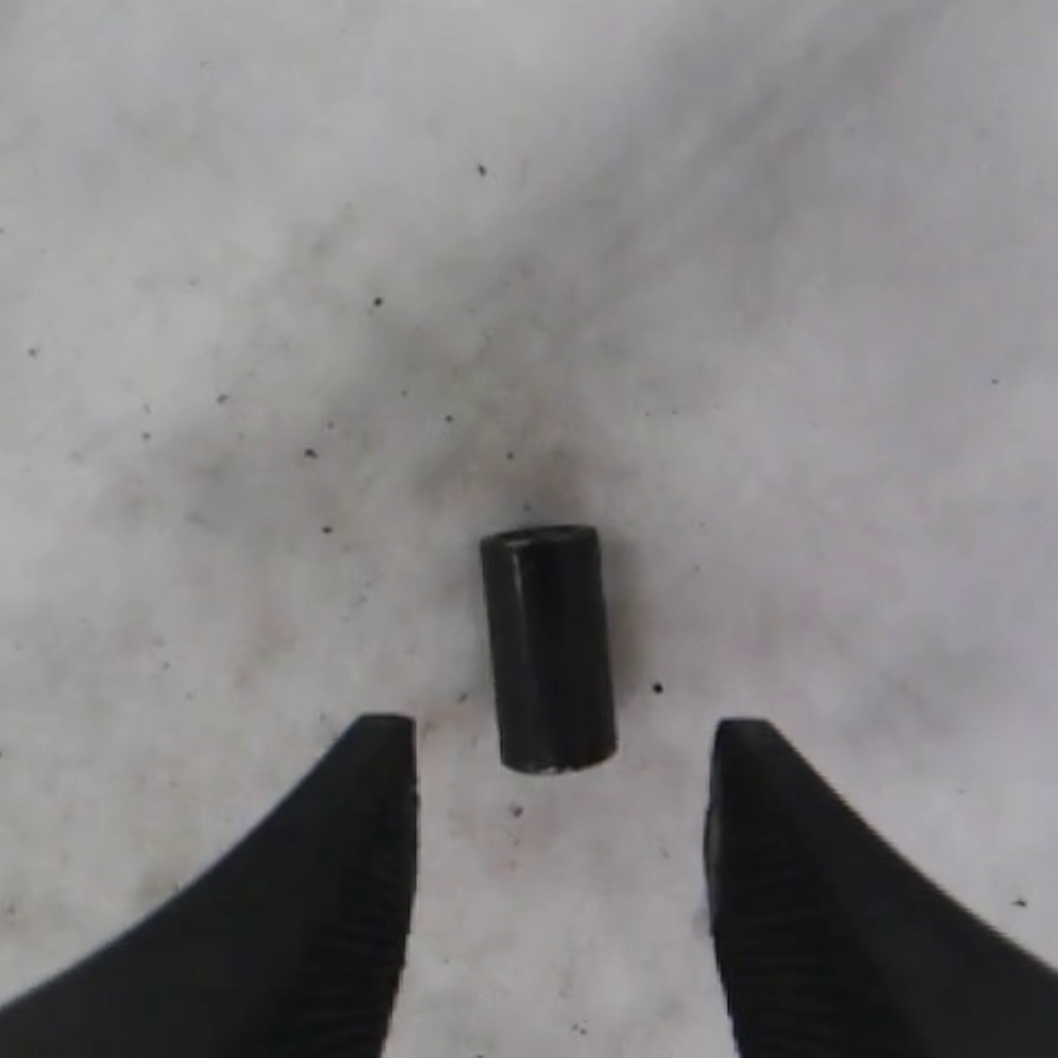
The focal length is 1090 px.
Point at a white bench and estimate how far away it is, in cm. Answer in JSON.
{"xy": [902, 329], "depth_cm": 17.6}
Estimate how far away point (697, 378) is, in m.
0.173
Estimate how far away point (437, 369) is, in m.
0.170
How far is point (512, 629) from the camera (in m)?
0.159
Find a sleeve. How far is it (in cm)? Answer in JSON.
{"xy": [549, 651], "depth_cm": 15.8}
